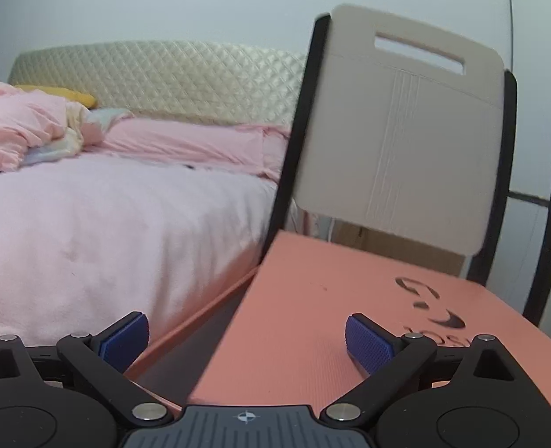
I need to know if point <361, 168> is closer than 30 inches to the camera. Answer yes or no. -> Yes
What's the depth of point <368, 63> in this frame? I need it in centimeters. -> 43.0 centimeters or so.
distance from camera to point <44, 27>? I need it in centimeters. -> The camera is 137.2 centimeters from point <44, 27>.
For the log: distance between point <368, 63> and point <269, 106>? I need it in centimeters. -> It comes to 82.3 centimeters.
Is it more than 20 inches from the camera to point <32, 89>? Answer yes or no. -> Yes
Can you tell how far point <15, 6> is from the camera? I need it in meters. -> Its depth is about 1.385 meters.
